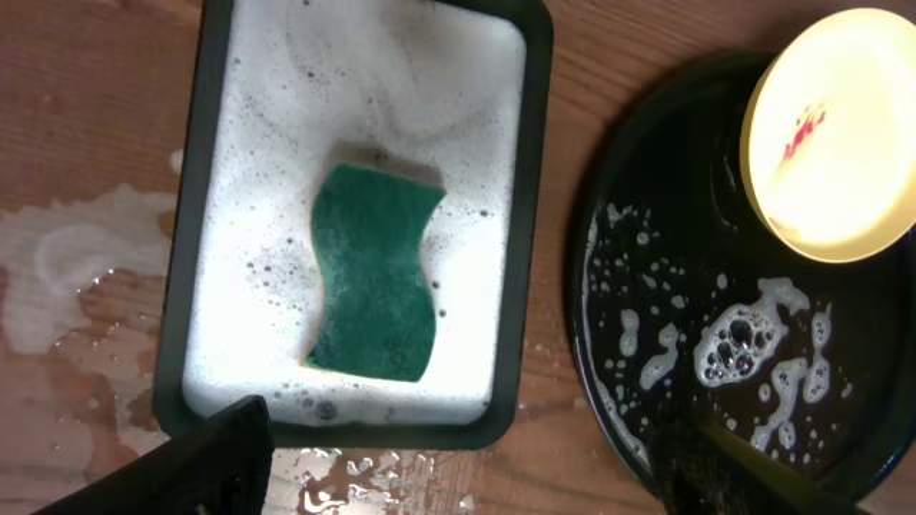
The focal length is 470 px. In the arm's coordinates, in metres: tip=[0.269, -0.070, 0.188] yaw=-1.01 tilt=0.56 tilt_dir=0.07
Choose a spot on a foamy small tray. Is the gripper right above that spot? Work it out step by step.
Foamy small tray: at (480, 215)
Going straight down, the gripper lands at: (371, 328)
Gap right in the image ≈ 0.069 m
Gap up in the image ≈ 0.068 m
Image right, in the arm's axes = (cos(yaw), sin(yaw)) = (cos(-1.01), sin(-1.01)) = (0.532, -0.847)
Image up, in the arm's axes = (-sin(yaw), cos(yaw)) = (0.847, 0.532)
Move = gap right × image right + gap up × image up = 0.069 × (0.532, -0.847) + 0.068 × (0.847, 0.532) = (0.094, -0.022) m
Goal = tip + move = (0.269, -0.070) + (0.094, -0.022) = (0.363, -0.092) m
Length of the move = √(0.094² + (-0.022)²) = 0.097 m
Lined up (within 0.02 m)? 0.097 ≥ 0.02, so no
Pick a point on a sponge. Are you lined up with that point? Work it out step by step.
Sponge: at (375, 272)
Going straight down, the gripper lands at: (371, 328)
Gap right in the image ≈ 0.002 m
Gap up in the image ≈ 0.032 m
Image right, in the arm's axes = (cos(yaw), sin(yaw)) = (cos(-1.01), sin(-1.01)) = (0.532, -0.847)
Image up, in the arm's axes = (-sin(yaw), cos(yaw)) = (0.847, 0.532)
Move = gap right × image right + gap up × image up = 0.002 × (0.532, -0.847) + 0.032 × (0.847, 0.532) = (0.028, 0.015) m
Goal = tip + move = (0.269, -0.070) + (0.028, 0.015) = (0.297, -0.055) m
Length of the move = √(0.028² + 0.015²) = 0.032 m
Lined up (within 0.02 m)? 0.032 ≥ 0.02, so no
